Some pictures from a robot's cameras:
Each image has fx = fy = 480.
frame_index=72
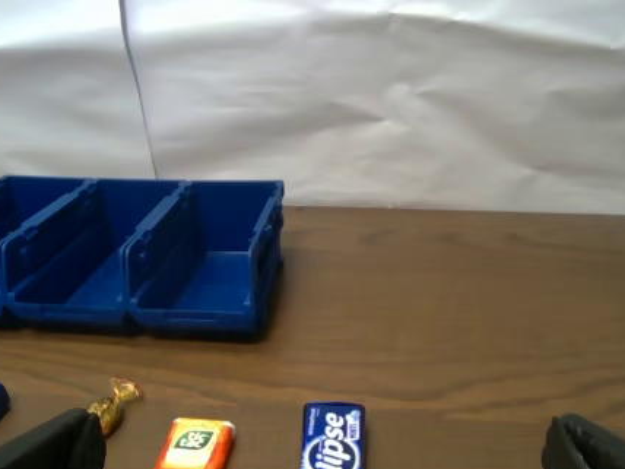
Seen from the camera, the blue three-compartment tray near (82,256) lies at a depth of 462 mm.
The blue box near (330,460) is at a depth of 263 mm.
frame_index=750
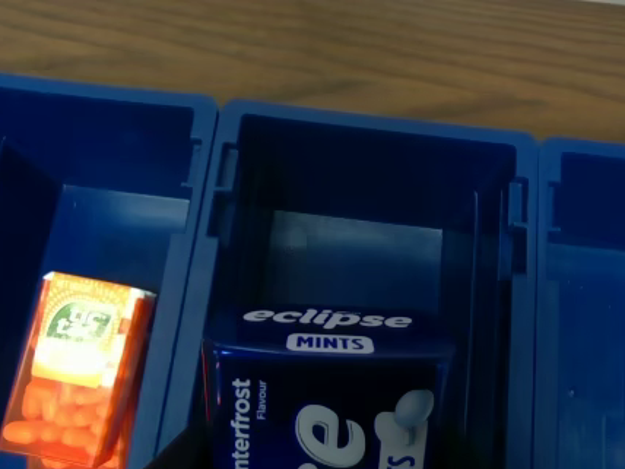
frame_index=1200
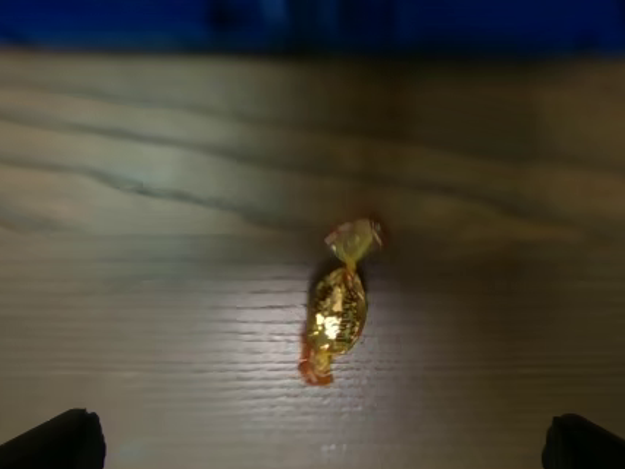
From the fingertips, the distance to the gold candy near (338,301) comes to 60 mm.
